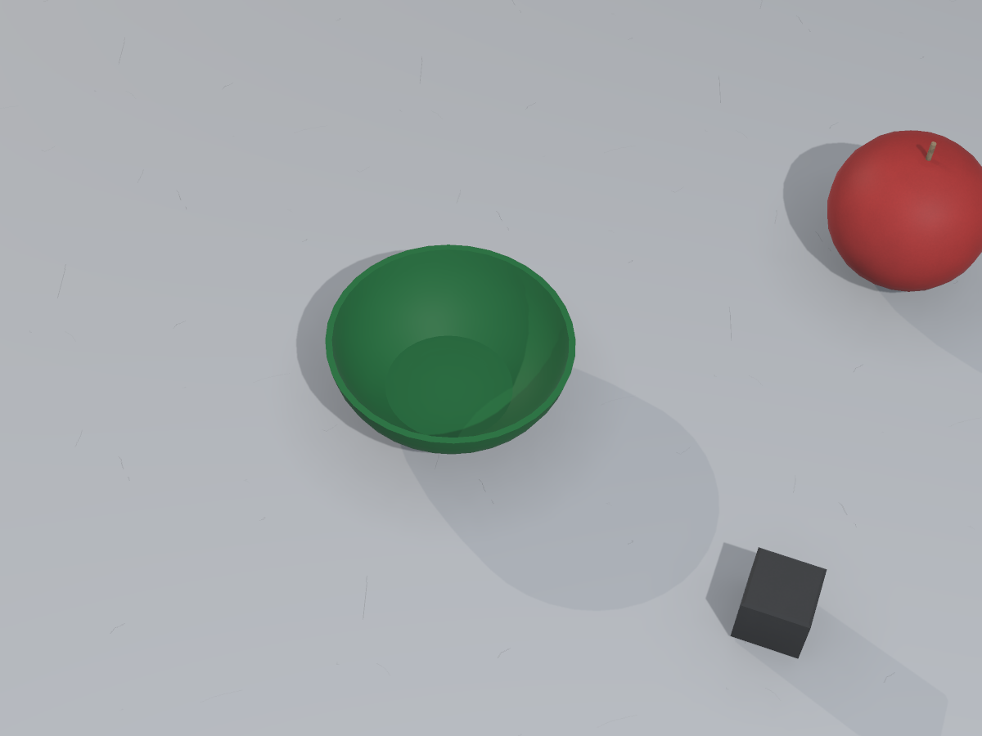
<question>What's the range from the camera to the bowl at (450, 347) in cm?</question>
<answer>79.5</answer>
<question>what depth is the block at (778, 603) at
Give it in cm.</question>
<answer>69.2</answer>
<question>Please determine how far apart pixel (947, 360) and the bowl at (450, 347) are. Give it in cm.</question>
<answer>23.7</answer>
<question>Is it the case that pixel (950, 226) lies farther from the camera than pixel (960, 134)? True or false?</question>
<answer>False.</answer>
